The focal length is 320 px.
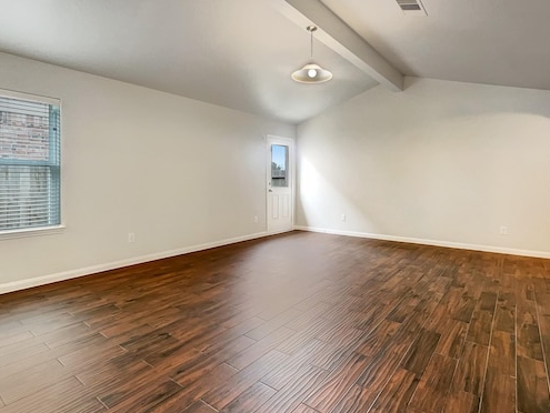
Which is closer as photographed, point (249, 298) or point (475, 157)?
point (249, 298)

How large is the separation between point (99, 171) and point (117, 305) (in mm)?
1918

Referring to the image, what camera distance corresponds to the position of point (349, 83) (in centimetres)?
568

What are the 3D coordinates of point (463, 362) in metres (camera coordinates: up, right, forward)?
(-1.04, 1.25, 2.01)

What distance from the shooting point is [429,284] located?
11.7 feet

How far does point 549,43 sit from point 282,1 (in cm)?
276

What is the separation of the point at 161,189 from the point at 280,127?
3.20 m

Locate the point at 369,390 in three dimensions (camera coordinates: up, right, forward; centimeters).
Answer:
(-106, 55, 178)

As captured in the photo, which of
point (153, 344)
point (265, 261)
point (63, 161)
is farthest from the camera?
point (265, 261)

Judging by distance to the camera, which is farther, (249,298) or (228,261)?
(228,261)

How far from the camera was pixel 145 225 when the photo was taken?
4770mm

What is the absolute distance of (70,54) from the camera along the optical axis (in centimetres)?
365

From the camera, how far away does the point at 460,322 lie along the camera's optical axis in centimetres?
259

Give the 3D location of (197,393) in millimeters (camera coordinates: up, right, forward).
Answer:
(-1054, -430, 1809)

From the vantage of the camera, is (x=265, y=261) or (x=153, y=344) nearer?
(x=153, y=344)

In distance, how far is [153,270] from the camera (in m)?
4.36

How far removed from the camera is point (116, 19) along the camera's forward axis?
123 inches

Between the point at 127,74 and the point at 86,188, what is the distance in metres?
1.51

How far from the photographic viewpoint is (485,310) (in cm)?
282

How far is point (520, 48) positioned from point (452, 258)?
288 centimetres

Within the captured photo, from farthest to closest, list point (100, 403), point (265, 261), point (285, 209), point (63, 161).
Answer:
point (285, 209), point (265, 261), point (63, 161), point (100, 403)

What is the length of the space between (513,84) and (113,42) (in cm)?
538

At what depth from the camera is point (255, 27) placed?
11.8 feet
